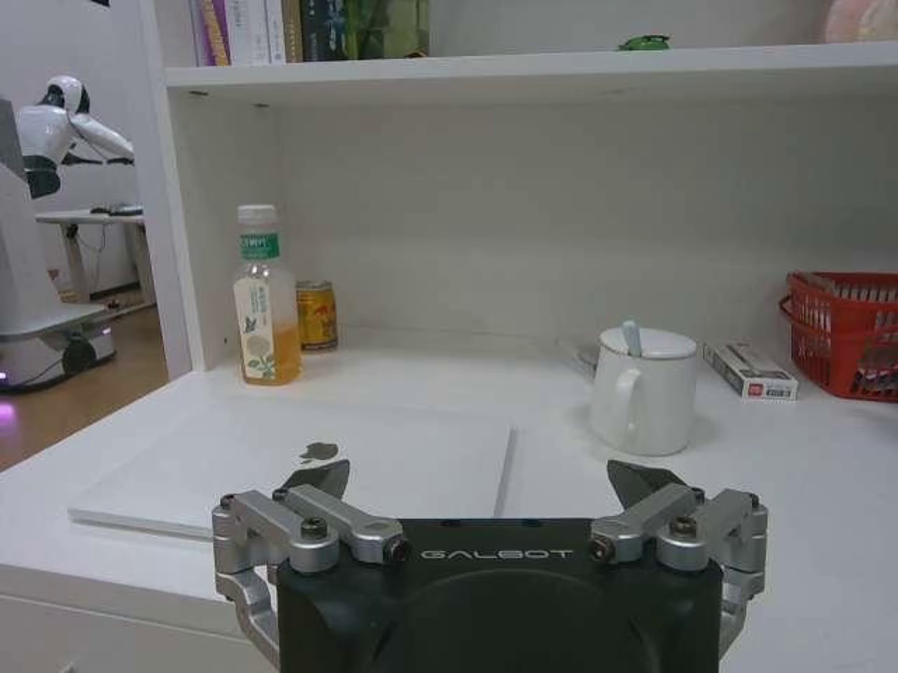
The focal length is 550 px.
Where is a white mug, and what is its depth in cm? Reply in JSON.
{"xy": [643, 393], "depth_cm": 47.0}
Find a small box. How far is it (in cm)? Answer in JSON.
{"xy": [752, 375], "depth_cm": 61.7}
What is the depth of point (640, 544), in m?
0.141
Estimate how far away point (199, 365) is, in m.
0.679
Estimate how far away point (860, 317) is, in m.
0.567
